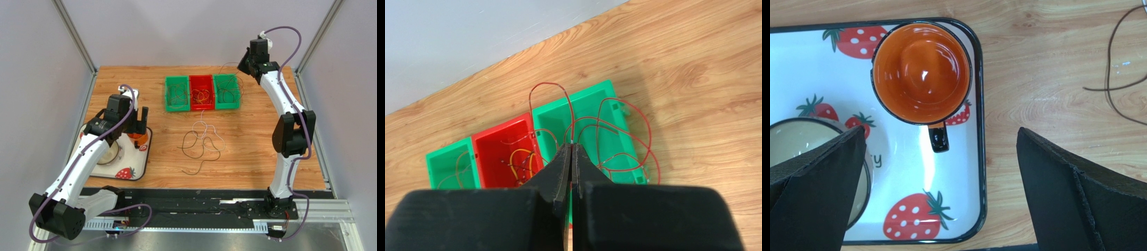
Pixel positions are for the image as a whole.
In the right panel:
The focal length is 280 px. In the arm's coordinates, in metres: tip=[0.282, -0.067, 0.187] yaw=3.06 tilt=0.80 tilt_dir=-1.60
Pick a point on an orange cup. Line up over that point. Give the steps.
Orange cup: pixel (922, 73)
Where the gripper would land: (946, 115)
Error right in the image ≈ -0.030 m
Error up in the image ≈ 0.037 m
Image right, in the arm's axes = (cos(yaw), sin(yaw)) = (cos(3.06), sin(3.06)) = (-0.997, 0.082)
Image up, in the arm's axes = (-sin(yaw), cos(yaw)) = (-0.082, -0.997)
Move = error right × image right + error up × image up = -0.030 × (-0.997, 0.082) + 0.037 × (-0.082, -0.997) = (0.027, -0.039) m
Target = tip + move = (0.282, -0.067) + (0.027, -0.039) = (0.309, -0.106) m
Distance to move = √(0.027² + (-0.039)²) = 0.047 m
Already lined up (within 0.02 m)? 0.047 ≥ 0.02, so no
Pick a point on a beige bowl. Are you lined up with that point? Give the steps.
Beige bowl: pixel (788, 143)
Where the gripper would land: (946, 115)
Error right in the image ≈ -0.163 m
Error up in the image ≈ -0.036 m
Image right, in the arm's axes = (cos(yaw), sin(yaw)) = (cos(3.06), sin(3.06)) = (-0.997, 0.082)
Image up, in the arm's axes = (-sin(yaw), cos(yaw)) = (-0.082, -0.997)
Move = error right × image right + error up × image up = -0.163 × (-0.997, 0.082) + (-0.036) × (-0.082, -0.997) = (0.165, 0.023) m
Target = tip + move = (0.282, -0.067) + (0.165, 0.023) = (0.447, -0.044) m
Distance to move = √(0.165² + 0.023²) = 0.167 m
Lined up (within 0.02 m)? 0.167 ≥ 0.02, so no
